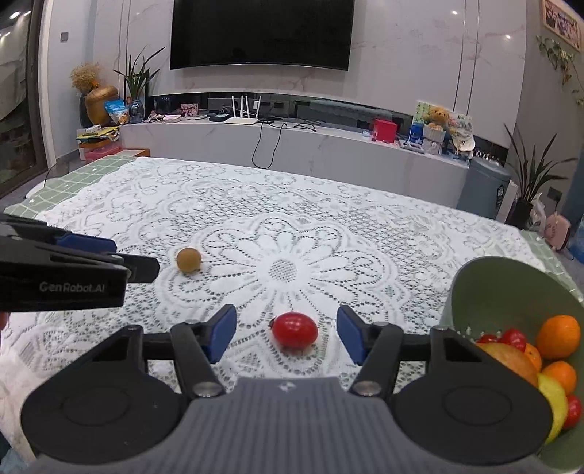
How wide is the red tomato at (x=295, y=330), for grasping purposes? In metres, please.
around 0.032 metres
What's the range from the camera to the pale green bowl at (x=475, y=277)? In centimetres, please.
around 18.6 centimetres
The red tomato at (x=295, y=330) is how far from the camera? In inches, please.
around 7.7 inches
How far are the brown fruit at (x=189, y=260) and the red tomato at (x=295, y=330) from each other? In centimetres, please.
around 13.3 centimetres
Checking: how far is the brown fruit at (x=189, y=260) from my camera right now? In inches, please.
around 10.4 inches
